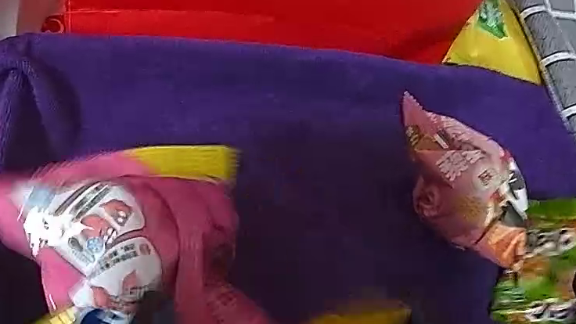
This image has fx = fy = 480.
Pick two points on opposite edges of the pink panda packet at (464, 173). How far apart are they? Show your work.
Real span ≈ 5.1 cm
Edges: (435, 229), (485, 135)
Span in the image = √((485 - 435)² + (229 - 135)²) = 106 px
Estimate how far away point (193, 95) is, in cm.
22.9
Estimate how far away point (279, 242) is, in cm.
21.3
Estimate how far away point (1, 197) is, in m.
0.121
